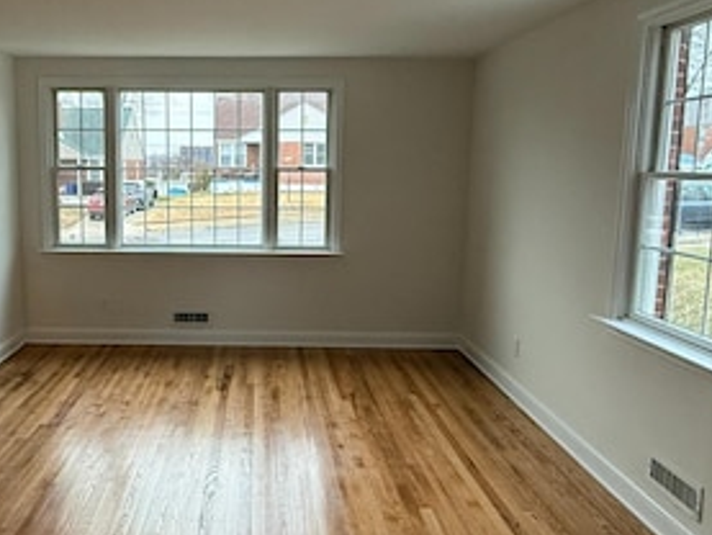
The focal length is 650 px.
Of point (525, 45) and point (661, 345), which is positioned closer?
point (661, 345)

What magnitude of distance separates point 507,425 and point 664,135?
183 centimetres

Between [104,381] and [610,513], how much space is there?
3.10m

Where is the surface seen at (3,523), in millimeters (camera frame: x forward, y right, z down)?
(2492, -1470, 1057)

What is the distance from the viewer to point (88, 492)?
2.80 meters

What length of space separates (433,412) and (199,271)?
2.26 m

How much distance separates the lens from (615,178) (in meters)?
3.28

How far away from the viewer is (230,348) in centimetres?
528

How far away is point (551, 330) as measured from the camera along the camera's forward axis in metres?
4.01

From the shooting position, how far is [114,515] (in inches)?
104

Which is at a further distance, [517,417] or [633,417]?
[517,417]

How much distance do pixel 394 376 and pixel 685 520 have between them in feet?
7.42

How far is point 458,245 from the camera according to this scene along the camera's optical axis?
554 cm

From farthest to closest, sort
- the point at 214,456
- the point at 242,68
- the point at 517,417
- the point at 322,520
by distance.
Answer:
the point at 242,68, the point at 517,417, the point at 214,456, the point at 322,520

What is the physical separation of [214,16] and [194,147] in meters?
1.76

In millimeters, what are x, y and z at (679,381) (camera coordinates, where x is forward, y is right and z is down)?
(2812, 1216, 440)

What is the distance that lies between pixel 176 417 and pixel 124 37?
2485mm

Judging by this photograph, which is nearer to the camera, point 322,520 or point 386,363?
point 322,520

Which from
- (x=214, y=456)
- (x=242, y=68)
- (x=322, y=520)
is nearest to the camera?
(x=322, y=520)

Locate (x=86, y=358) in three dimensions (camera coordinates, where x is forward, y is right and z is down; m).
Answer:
(4.80, -2.15, 0.71)

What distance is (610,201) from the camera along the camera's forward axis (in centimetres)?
334

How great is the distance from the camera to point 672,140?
305 centimetres

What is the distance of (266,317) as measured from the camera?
5403mm
